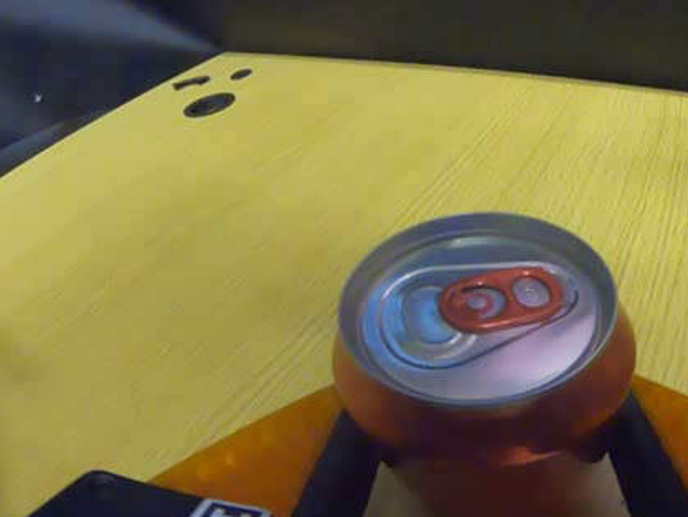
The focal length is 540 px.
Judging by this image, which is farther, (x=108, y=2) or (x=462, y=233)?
(x=108, y=2)

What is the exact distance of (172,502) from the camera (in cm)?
8.6

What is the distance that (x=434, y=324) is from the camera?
107 millimetres

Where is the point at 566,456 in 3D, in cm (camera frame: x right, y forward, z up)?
(4.5, 10.3, -5.2)

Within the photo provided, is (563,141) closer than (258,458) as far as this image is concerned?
No

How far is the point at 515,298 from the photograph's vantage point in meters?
0.10

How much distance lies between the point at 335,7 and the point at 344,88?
0.295 feet

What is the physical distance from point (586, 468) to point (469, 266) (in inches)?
2.72

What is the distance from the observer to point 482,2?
1.179 ft

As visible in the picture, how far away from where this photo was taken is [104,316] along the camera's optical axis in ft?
1.00

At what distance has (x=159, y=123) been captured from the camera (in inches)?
20.63

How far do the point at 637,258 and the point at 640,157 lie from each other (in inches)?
4.11

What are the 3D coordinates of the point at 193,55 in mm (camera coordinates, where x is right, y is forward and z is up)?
(-213, 638, 286)

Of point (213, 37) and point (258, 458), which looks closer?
point (258, 458)

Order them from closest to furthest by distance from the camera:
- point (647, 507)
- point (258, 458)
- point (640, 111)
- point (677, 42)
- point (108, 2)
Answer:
point (647, 507), point (258, 458), point (677, 42), point (640, 111), point (108, 2)

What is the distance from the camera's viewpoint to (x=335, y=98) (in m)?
0.47

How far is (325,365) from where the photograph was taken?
244 millimetres

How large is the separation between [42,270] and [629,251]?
15.59 inches

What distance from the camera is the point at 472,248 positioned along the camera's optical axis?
0.376 feet

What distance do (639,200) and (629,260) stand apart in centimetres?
5.5

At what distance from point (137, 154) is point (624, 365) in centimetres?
47.0

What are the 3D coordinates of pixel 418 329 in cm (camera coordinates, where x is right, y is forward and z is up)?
(1.5, 10.8, -1.7)

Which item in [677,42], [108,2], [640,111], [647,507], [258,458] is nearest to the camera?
[647,507]
